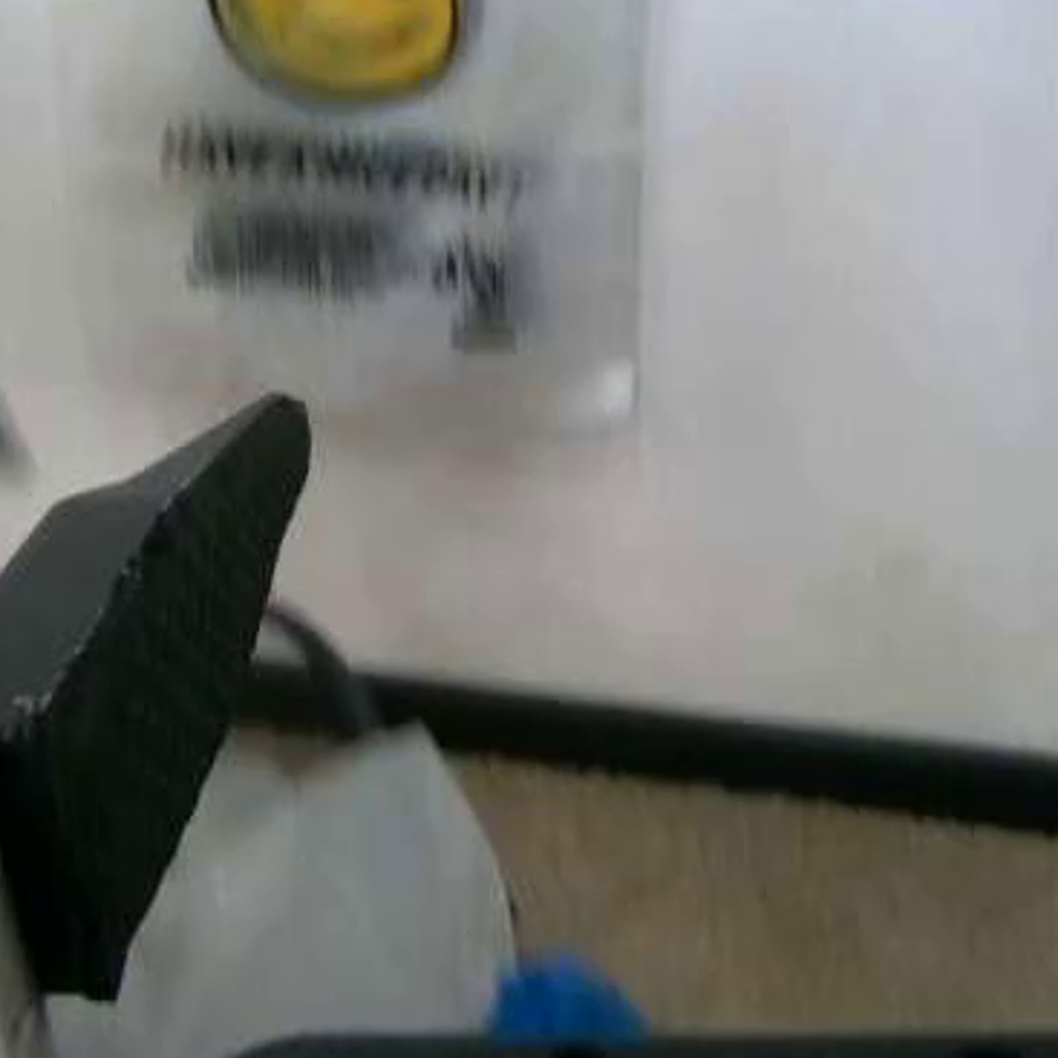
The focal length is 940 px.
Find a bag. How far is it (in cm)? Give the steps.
Position in the image: (350, 56)
Edge pixels: (61, 66), (641, 66)
Size in pixels = 641 - 61 = 580 px
Physical size ≈ 30.9 cm
Distance = focal length * physical size / size in pixels = 940 * 30.9 / 580 = 50.1 cm
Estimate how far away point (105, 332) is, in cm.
55.4
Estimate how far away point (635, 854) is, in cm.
63.1
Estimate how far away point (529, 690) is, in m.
0.650
